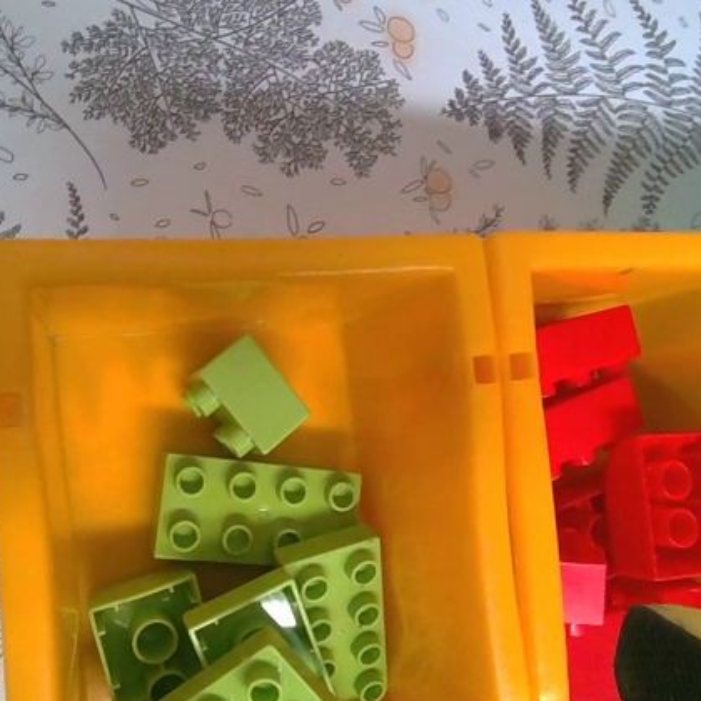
What's the forward offset of the lime brick @ x=227, y=509 from the fingertips along the tool axis? 9.5 cm.
What direction, left or right, puts the gripper in line with the lime brick @ x=227, y=509? Left.
The orange-yellow bin @ x=376, y=326 is on the left or the right of the end effector? Right.
Going 20 cm along the direction the fingers point: short of the orange-yellow bin @ x=376, y=326 still? Nope.
How far is the lime green lego @ x=239, y=388 from me, looking through this camera? 19.3 cm.
